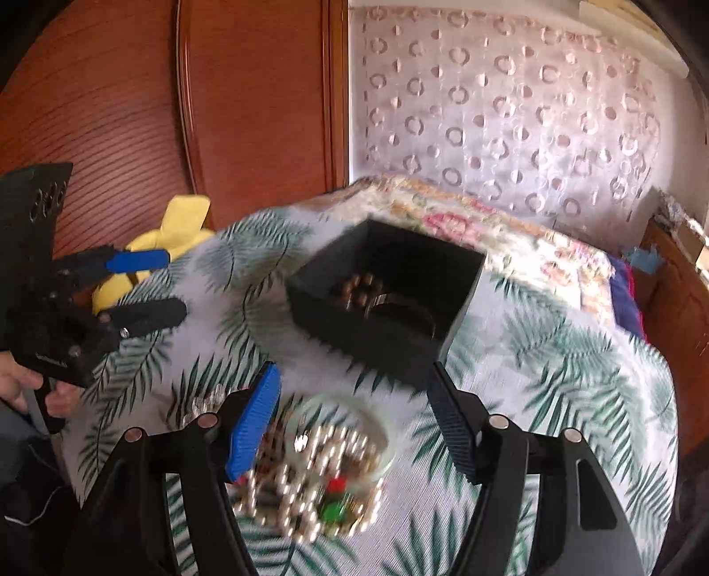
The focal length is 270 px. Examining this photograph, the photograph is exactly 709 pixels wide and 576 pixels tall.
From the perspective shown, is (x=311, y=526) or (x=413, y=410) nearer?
(x=311, y=526)

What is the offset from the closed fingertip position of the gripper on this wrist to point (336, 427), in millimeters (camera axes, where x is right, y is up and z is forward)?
(-12, -47, 35)

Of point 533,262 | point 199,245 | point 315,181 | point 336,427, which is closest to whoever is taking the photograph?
point 336,427

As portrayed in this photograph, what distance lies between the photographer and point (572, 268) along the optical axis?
82.2 cm

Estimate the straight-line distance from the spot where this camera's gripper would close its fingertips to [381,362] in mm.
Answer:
66

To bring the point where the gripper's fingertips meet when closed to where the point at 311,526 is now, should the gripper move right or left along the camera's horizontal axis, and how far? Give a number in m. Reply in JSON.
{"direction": "left", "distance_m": 0.024}

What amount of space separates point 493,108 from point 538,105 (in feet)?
1.105

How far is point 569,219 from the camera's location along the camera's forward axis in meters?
1.435

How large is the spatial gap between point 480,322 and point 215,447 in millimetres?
241

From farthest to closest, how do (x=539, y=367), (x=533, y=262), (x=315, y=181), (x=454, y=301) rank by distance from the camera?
(x=315, y=181) → (x=533, y=262) → (x=454, y=301) → (x=539, y=367)

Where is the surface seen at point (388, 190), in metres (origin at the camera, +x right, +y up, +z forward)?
(0.172, 0.523, 1.235)

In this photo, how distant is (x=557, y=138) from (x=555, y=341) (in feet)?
6.127

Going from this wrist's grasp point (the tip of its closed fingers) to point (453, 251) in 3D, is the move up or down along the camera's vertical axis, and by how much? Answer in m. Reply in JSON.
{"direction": "up", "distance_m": 0.081}

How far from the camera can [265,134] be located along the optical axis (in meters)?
0.889

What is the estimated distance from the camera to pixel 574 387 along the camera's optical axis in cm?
17.4

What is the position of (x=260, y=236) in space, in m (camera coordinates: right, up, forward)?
(-0.137, 0.093, 0.382)

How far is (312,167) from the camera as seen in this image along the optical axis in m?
1.189

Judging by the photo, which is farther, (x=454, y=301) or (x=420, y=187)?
(x=420, y=187)

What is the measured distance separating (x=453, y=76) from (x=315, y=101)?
113.2cm

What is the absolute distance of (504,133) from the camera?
1402 millimetres

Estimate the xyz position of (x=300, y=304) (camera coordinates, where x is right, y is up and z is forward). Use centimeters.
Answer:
(-4.1, -0.4, 21.0)

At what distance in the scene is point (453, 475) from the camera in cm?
14.0

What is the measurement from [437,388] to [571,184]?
206.1cm

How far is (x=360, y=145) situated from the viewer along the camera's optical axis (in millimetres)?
2070

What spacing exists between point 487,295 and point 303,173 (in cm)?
112.4

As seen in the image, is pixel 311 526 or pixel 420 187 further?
pixel 420 187

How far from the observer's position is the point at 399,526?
4.65 inches
